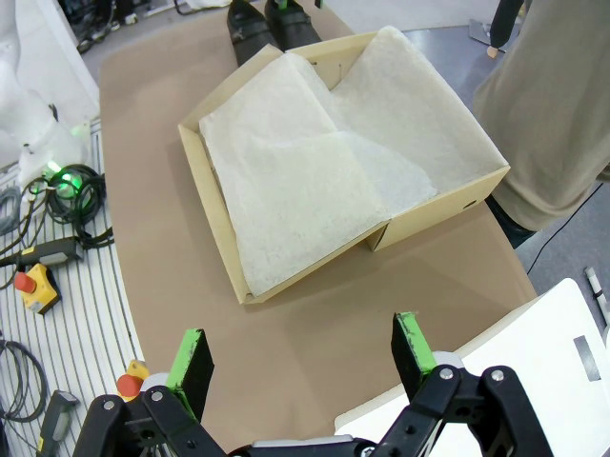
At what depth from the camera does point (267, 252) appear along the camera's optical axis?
1.549ft

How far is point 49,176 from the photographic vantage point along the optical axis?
24.94 inches

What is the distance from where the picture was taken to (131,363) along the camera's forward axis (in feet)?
1.672

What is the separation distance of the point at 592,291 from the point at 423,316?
5.005 feet

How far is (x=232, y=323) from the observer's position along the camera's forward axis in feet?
1.512

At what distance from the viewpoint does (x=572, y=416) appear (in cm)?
31.7

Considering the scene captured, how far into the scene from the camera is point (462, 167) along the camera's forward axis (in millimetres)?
482

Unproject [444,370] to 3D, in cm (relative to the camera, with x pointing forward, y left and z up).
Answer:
(9.5, -4.3, -4.2)

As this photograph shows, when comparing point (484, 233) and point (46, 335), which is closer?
point (484, 233)

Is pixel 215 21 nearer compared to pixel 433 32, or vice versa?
pixel 215 21

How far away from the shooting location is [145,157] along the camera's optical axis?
1.871 feet

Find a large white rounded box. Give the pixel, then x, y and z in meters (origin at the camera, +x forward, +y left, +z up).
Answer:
(534, 382), at (0.340, -0.289, -0.185)

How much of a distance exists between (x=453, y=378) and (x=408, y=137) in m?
0.526

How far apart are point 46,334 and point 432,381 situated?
31.03 inches

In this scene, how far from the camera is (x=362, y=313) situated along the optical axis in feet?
1.525

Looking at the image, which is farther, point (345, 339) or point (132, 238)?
point (132, 238)

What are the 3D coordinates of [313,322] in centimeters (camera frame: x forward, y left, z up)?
(46.1, -1.0, -11.8)

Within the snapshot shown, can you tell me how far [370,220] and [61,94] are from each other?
910 millimetres

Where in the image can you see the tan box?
(214, 219)
